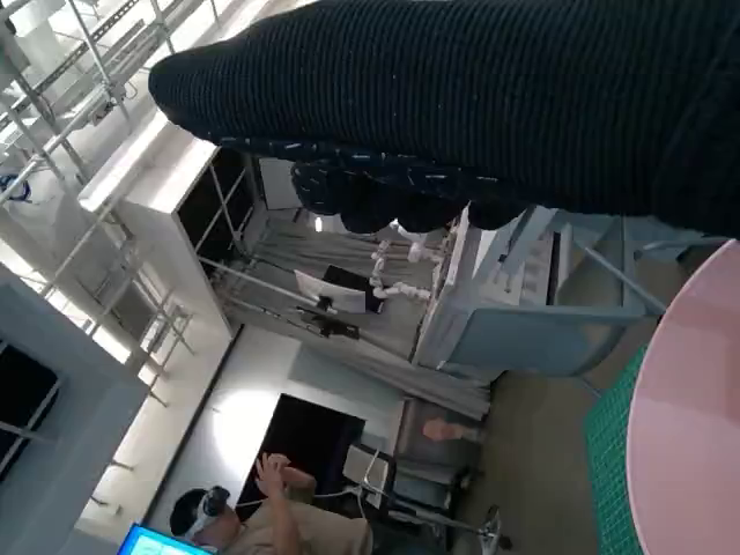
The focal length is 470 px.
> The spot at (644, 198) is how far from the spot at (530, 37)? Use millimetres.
26 mm.
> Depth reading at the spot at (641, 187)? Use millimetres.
61 mm.
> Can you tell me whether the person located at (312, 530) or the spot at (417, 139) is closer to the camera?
The spot at (417, 139).
